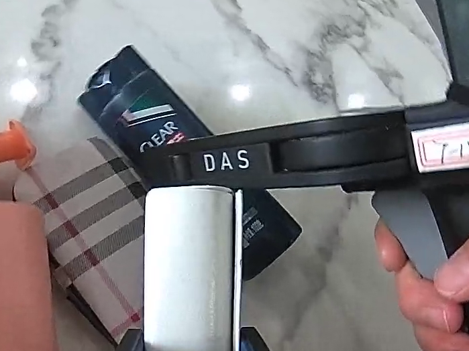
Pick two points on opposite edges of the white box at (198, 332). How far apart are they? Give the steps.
Actual span ≈ 2.6 cm
Opposite edges: (143, 331), (239, 333)
Span in pixels = √((239 − 143)² + (333 − 331)²) = 96 px
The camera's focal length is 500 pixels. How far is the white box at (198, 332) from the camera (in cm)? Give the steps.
Distance = focal length × actual span / span in pixels = 500 × 2.6 / 96 = 13.5 cm
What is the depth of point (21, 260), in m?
0.18
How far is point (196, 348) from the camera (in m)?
0.13
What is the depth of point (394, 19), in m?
0.45
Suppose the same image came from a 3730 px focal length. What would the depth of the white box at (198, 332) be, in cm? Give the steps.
Distance = focal length × actual span / span in pixels = 3730 × 2.6 / 96 = 101.0 cm
